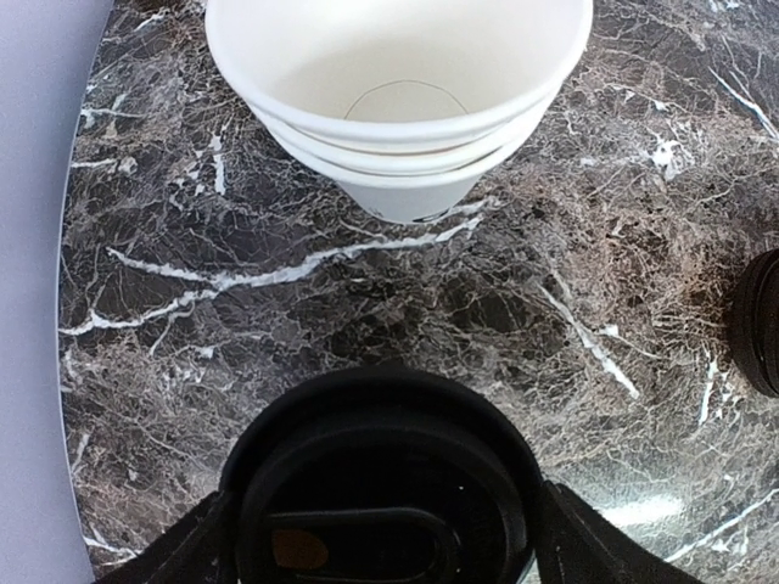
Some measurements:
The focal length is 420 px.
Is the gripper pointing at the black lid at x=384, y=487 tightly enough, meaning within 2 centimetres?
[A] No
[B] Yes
B
